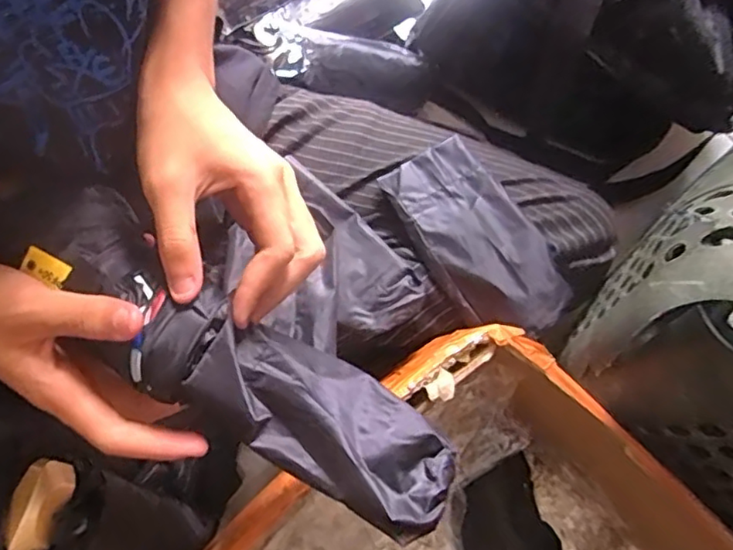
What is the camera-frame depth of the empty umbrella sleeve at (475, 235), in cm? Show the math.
Opposite edges: (421, 152), (539, 333)
True size parallel to the image plane ≈ 16.6 cm
Apparent size = √((539 - 421)² + (333 - 152)²) = 216 px
Focal length ≈ 600 px
Depth = focal length · true size / apparent size = 600 · 16.6 / 216 = 46.1 cm
